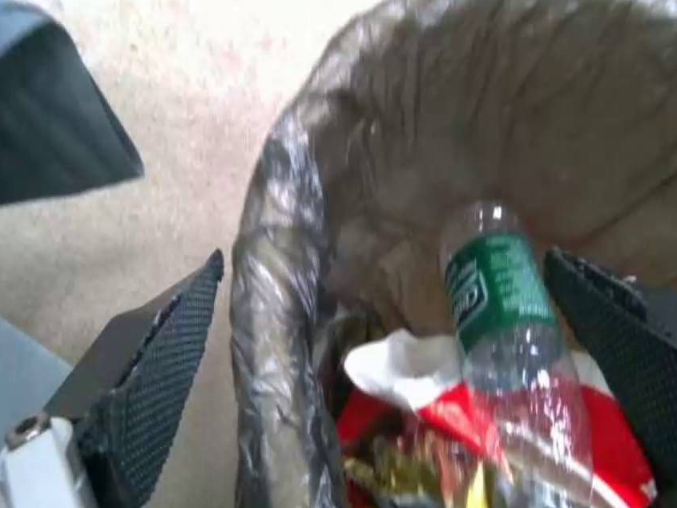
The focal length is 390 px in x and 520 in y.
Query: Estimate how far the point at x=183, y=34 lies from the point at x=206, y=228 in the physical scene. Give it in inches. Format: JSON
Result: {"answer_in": 8.8}
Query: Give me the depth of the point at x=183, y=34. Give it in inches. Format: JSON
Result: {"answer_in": 20.3}
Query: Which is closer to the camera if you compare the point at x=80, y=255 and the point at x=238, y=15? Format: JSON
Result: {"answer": "point at x=80, y=255"}
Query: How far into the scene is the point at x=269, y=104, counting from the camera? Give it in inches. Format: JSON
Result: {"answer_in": 19.0}
